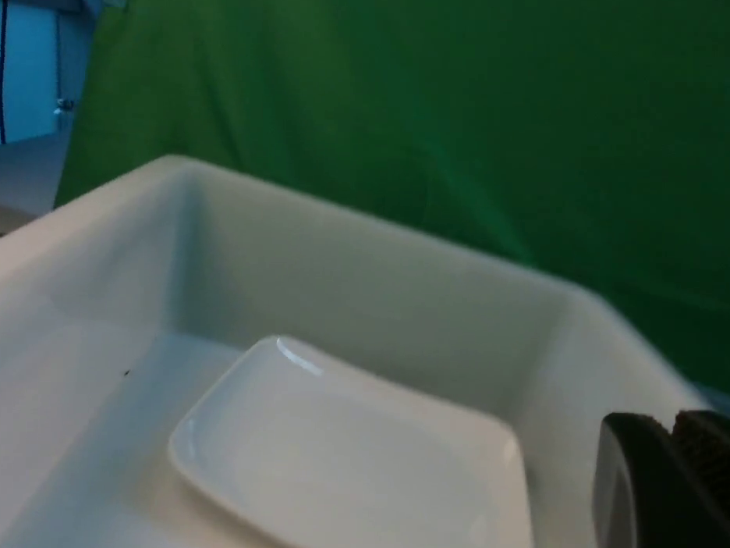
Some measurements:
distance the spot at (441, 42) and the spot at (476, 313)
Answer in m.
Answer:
0.231 m
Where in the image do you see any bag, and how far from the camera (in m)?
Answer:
No bag in view, so I can't say.
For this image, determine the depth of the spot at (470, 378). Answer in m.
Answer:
0.626 m
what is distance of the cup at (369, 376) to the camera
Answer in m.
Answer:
The camera can't see the cup from here.
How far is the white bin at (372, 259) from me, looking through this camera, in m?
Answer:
0.598 m
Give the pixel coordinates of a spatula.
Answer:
I can't see the spatula here.
